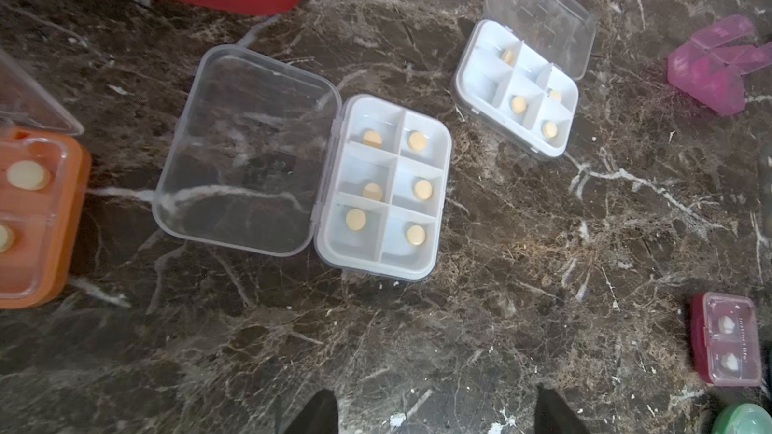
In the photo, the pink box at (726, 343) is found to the right of the gripper.
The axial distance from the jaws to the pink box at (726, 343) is 13.3 cm.
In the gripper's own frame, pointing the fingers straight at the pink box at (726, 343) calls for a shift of 23.8 cm to the right and 11.1 cm down.
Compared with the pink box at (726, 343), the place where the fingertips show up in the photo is lower.
